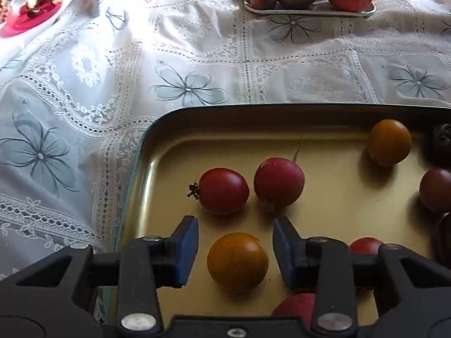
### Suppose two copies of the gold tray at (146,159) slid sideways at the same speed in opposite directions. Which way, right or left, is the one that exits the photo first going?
Left

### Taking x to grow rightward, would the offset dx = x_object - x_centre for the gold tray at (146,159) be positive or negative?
Negative

